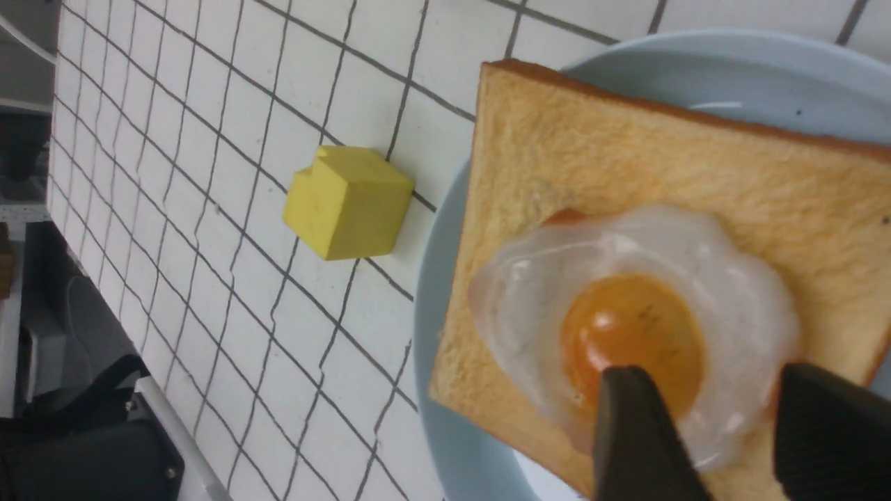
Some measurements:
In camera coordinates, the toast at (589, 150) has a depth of 17.3 cm.
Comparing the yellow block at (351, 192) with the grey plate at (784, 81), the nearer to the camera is the grey plate.
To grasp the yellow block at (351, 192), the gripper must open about 4.9 cm.
